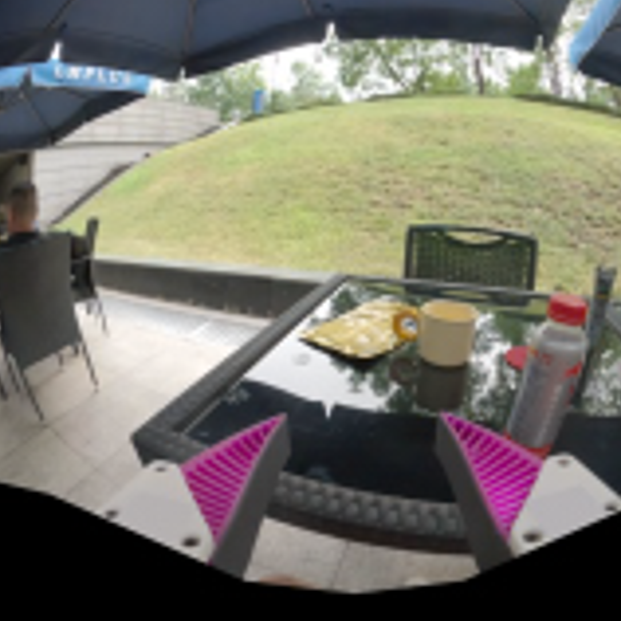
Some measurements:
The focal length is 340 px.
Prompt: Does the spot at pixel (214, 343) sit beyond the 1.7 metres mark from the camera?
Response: Yes

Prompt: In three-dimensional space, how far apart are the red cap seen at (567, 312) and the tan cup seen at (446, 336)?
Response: I'd say 0.24 metres.

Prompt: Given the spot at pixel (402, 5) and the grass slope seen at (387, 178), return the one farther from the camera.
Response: The grass slope seen at (387, 178) sits farther back.

